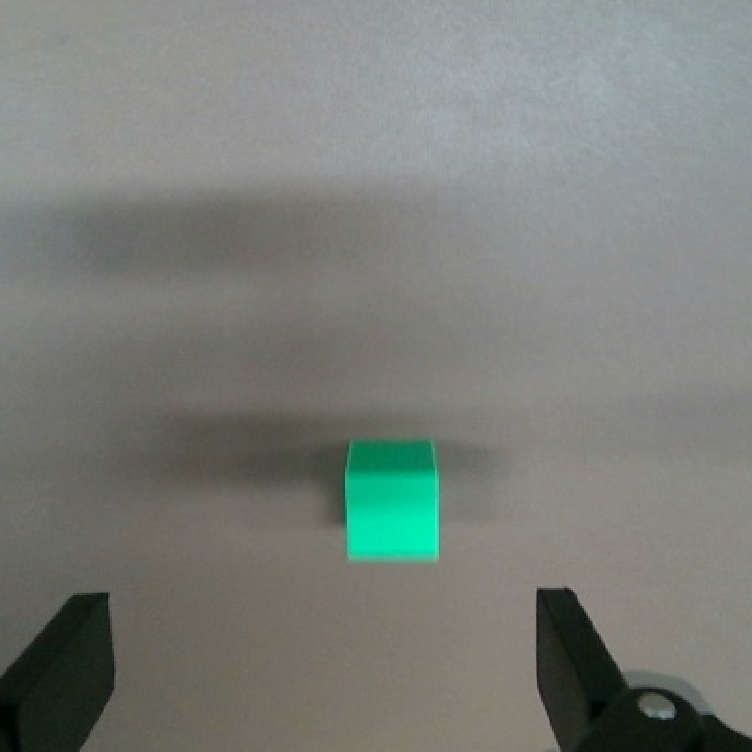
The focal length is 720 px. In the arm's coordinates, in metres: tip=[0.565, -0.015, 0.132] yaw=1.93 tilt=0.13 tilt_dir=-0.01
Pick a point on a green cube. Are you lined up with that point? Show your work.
Green cube: at (390, 499)
Spot straight below the gripper: (357, 412)
Offset right in the picture ≈ 0.014 m
Offset up in the picture ≈ -0.021 m
Picture right, in the arm's axes = (cos(yaw), sin(yaw)) = (cos(1.93), sin(1.93)) = (-0.352, 0.936)
Picture up, in the arm's axes = (-sin(yaw), cos(yaw)) = (-0.936, -0.352)
Move = offset right × picture right + offset up × picture up = 0.014 × (-0.352, 0.936) + (-0.021) × (-0.936, -0.352) = (0.015, 0.020) m
Target = tip + move = (0.565, -0.015) + (0.015, 0.020) = (0.580, 0.005) m
Length of the move = √(0.015² + 0.020²) = 0.025 m
Lined up (within 0.02 m)? 0.025 ≥ 0.02, so no
